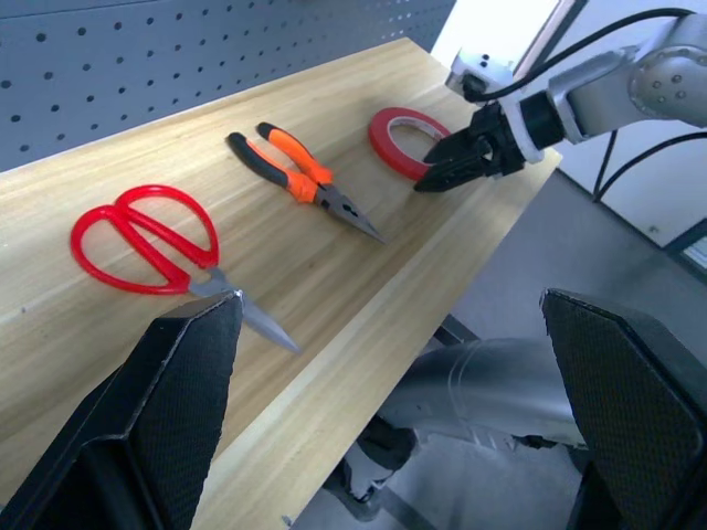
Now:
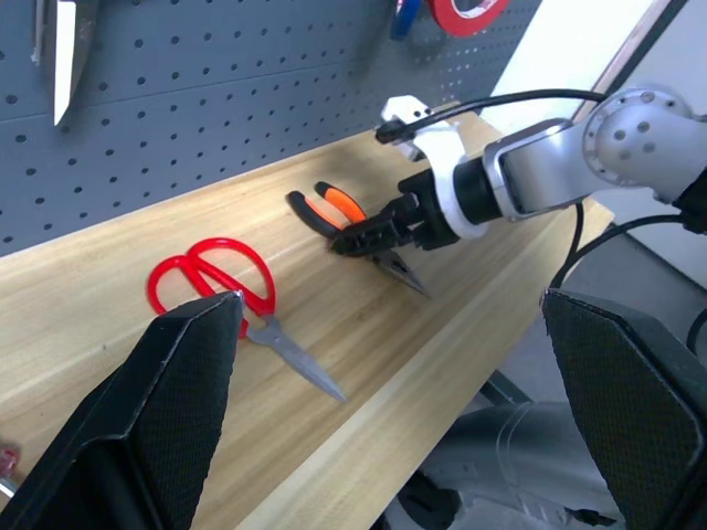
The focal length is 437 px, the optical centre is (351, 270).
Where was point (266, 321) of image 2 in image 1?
[210, 274]
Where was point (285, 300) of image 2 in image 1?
[230, 251]
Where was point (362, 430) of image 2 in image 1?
[318, 379]
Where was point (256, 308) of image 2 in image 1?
[199, 260]
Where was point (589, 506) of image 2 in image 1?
[535, 432]
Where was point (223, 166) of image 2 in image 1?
[152, 104]
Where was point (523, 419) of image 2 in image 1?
[472, 356]
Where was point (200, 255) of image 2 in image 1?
[131, 205]
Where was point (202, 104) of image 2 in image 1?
[118, 28]
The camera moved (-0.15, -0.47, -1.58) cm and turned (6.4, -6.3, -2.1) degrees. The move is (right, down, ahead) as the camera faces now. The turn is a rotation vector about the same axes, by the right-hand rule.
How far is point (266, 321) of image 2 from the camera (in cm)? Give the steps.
Same point in image 1: (210, 274)
Lens distortion: small
Corrected for the turn = (210, 274) rotated by (-6.4, 6.3, 2.1) degrees = (260, 318)
Parallax in x = 260 - 266 = -6 px, too small to triangulate
Depth by eye: about 32.3 cm
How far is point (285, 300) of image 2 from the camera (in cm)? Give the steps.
Same point in image 1: (230, 251)
Lens distortion: small
Corrected for the turn = (230, 251) rotated by (-6.4, 6.3, 2.1) degrees = (280, 296)
Parallax in x = 280 - 285 = -5 px, too small to triangulate
Depth by eye: about 34.2 cm
